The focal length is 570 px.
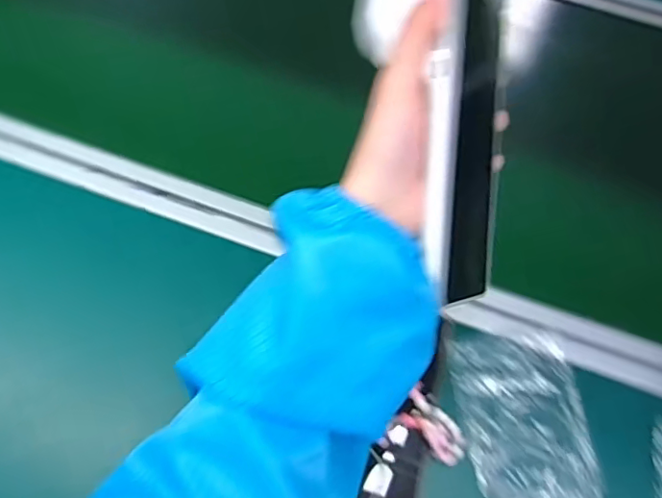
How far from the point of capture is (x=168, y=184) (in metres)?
0.555

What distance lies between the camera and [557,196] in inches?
44.06

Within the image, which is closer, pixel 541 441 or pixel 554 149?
pixel 541 441

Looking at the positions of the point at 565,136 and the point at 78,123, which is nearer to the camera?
the point at 78,123

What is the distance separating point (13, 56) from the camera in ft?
2.434

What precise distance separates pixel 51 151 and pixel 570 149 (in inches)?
34.76

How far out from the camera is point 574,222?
3.651ft

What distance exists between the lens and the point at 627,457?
0.415 meters

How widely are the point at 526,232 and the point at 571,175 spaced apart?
0.147m

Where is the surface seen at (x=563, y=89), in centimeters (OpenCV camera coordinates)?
(42.2, -28.4, 103.3)

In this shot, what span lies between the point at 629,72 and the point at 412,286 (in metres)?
0.852

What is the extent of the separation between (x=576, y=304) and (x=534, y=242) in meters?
0.154

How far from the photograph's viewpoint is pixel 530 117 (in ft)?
3.608

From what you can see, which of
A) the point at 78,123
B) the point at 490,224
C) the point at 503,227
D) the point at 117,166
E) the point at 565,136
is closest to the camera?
the point at 490,224

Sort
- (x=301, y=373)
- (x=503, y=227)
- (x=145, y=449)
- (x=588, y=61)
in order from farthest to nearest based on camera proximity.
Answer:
(x=503, y=227)
(x=588, y=61)
(x=145, y=449)
(x=301, y=373)

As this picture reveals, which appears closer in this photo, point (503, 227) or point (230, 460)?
point (230, 460)

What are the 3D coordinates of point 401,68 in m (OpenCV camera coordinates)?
(0.035, -0.087, 0.285)

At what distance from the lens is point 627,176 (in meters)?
1.009

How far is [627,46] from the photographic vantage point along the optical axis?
0.908m

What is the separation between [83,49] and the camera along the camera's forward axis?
77.5 cm

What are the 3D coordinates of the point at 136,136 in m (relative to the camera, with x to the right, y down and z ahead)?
(-0.269, -0.154, 0.826)

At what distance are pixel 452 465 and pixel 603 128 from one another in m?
0.806

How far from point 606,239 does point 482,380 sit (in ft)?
2.494
